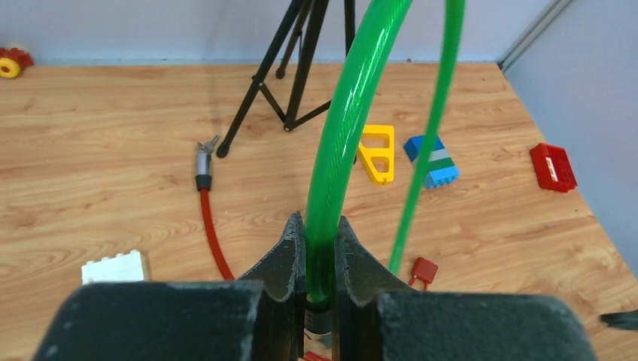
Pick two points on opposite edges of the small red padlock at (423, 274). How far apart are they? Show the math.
True size ≈ 3.6 cm
Opposite edges: (411, 269), (433, 278)
Size in pixels = √((433 − 411)² + (278 − 269)²) = 24 px
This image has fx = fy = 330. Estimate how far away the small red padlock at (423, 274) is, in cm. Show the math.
Distance = focal length × true size / size in pixels = 330 × 3.6 / 24 = 49.5 cm
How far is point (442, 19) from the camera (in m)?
0.70
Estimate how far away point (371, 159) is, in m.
0.59
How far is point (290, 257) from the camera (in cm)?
9.7
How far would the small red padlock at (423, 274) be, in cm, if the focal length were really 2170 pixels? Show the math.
Distance = focal length × true size / size in pixels = 2170 × 3.6 / 24 = 325.5 cm
